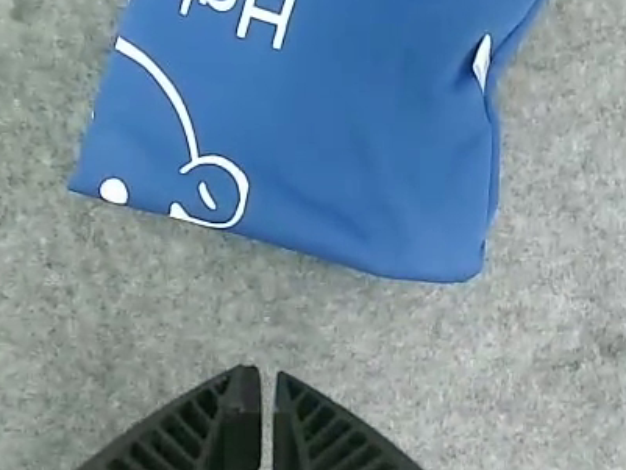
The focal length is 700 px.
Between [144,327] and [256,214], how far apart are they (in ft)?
0.206

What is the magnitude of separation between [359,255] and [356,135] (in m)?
0.044

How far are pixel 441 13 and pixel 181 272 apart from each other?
0.442 feet

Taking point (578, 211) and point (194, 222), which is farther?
point (578, 211)

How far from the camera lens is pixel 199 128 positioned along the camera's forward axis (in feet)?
0.831

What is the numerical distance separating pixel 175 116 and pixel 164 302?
0.070 meters

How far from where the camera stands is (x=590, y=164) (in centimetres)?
30.3

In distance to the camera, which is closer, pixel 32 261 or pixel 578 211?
pixel 32 261

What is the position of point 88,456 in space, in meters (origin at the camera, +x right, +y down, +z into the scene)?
(-0.086, 0.085, 0.265)

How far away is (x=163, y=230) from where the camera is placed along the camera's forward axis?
268mm

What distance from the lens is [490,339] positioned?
299mm

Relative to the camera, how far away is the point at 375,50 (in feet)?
0.842

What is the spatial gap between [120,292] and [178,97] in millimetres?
76

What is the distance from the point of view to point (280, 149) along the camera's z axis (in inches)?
10.11

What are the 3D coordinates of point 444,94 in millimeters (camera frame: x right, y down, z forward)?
(47, -50, 257)

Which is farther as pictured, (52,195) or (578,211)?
(578,211)

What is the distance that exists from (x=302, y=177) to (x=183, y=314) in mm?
71

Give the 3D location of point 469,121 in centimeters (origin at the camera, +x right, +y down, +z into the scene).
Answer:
(5.6, -4.1, 25.8)

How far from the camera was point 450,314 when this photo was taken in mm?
295

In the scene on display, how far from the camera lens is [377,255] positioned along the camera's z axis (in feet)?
0.856

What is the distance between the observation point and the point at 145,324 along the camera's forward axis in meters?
0.268
